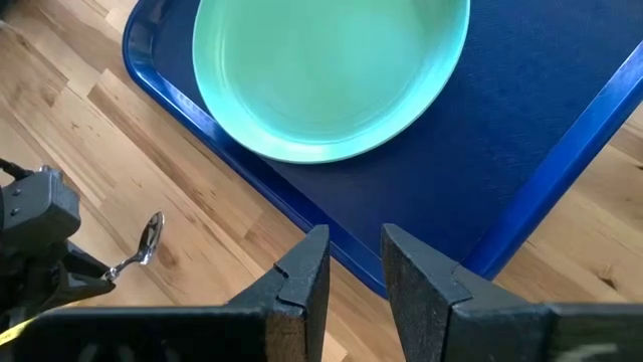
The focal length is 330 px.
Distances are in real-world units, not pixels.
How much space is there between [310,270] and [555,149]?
0.882ft

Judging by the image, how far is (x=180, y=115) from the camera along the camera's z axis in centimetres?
33.7

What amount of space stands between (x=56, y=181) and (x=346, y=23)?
0.921 feet

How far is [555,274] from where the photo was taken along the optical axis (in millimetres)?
255

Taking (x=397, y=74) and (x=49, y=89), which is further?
(x=49, y=89)

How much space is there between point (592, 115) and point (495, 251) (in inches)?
5.11

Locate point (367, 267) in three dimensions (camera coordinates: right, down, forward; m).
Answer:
(0.035, 0.074, 0.282)

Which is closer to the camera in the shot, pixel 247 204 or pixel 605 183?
pixel 605 183

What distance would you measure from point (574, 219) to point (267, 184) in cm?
25.8

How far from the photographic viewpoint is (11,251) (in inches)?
9.46

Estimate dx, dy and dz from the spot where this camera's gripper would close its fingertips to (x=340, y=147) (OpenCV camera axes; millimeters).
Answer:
(0, -49, 171)

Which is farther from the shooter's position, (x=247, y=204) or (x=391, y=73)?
(x=247, y=204)

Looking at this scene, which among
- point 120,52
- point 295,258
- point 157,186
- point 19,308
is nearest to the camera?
point 295,258

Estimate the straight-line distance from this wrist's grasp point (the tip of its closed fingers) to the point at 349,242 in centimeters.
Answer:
18.8

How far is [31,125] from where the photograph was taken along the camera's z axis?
1.386 feet

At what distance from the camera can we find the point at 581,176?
0.256 metres

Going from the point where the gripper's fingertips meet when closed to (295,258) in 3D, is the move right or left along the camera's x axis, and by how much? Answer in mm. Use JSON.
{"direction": "left", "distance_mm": 18}

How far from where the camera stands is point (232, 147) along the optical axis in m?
0.327

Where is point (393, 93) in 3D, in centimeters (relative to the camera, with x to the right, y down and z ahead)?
(5.9, -8.0, 29.0)

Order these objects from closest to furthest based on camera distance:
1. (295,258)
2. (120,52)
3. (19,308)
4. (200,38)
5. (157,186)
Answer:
1. (295,258)
2. (19,308)
3. (200,38)
4. (157,186)
5. (120,52)

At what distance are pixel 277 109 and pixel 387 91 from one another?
10.6cm

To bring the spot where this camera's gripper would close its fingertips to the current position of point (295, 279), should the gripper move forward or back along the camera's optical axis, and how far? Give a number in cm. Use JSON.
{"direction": "back", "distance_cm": 4.2}

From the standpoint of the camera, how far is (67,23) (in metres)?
0.425

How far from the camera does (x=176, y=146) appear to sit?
1.175ft

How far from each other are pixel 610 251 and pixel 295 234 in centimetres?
25.6

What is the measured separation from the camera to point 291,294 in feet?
0.201

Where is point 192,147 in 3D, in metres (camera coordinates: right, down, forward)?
(-0.147, -0.038, 0.352)
